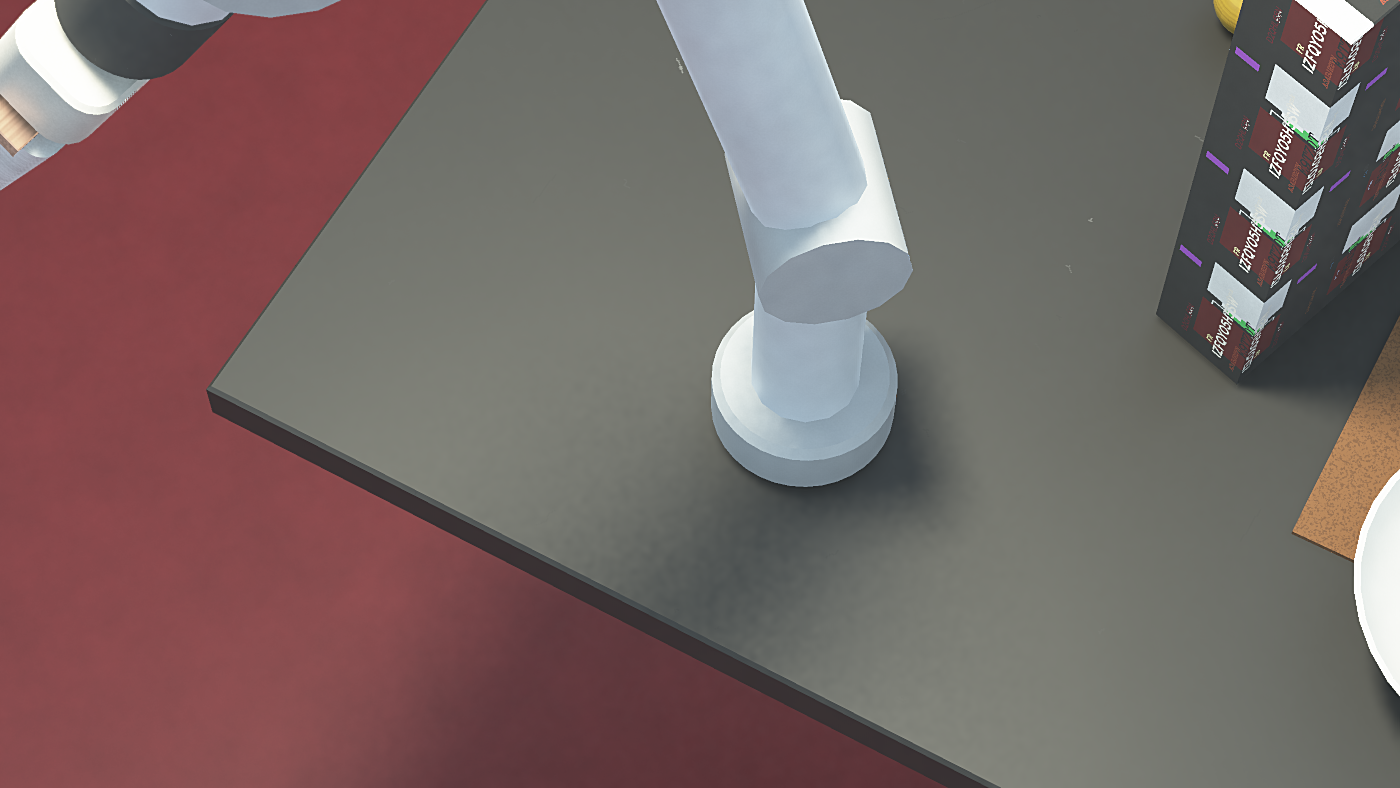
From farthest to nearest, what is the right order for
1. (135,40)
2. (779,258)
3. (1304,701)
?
1. (1304,701)
2. (779,258)
3. (135,40)

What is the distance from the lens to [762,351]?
138.7cm

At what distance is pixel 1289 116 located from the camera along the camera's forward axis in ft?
4.223

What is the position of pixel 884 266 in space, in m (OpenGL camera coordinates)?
(0.078, 0.054, -1.286)

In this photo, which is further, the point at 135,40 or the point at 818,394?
the point at 818,394

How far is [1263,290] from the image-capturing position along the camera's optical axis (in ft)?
4.573

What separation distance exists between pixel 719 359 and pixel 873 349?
0.073 meters

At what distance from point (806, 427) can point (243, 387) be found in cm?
27.5

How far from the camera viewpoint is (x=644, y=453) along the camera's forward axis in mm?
1453

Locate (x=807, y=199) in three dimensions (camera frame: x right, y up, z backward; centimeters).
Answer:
(4.4, 8.0, -124.8)

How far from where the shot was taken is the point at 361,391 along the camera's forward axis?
4.815 feet

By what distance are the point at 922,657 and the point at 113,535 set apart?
3.507 feet

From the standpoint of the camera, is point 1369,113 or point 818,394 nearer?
point 1369,113

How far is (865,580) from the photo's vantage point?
1.421 m

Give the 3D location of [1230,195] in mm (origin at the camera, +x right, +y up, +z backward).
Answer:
(238, 89, -1364)

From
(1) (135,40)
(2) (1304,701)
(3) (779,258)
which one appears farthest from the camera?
(2) (1304,701)

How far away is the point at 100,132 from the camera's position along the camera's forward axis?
2.494m

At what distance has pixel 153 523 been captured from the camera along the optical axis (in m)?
2.325

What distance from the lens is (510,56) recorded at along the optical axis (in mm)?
1562

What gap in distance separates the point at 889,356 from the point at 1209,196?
6.70 inches

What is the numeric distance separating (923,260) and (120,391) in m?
1.042

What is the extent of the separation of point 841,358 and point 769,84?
9.28 inches

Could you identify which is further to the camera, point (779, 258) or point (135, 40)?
point (779, 258)
